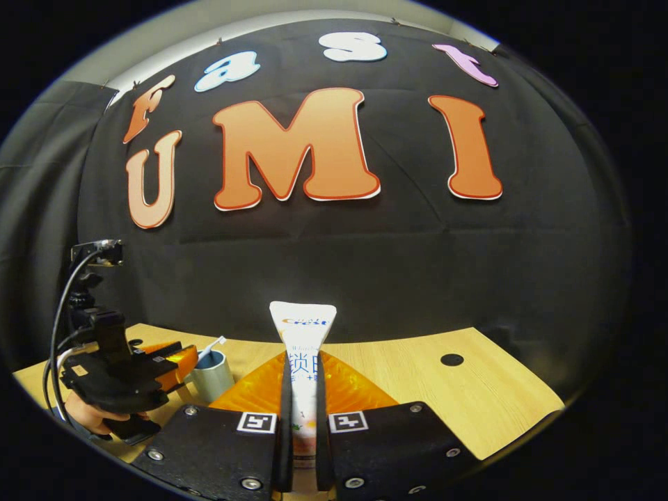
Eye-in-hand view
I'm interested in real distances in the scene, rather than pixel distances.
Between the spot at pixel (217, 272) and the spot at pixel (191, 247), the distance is 10 centimetres.
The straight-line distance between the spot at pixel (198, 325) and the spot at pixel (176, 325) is 9 centimetres.
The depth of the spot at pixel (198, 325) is 51 centimetres.
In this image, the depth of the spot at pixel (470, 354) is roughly 37 centimetres.
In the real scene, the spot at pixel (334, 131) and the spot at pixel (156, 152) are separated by 51 centimetres, point to point.
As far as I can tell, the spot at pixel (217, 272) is 47 centimetres from the camera.
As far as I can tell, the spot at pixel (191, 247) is 46 centimetres from the camera.
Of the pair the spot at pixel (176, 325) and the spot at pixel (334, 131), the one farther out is the spot at pixel (176, 325).
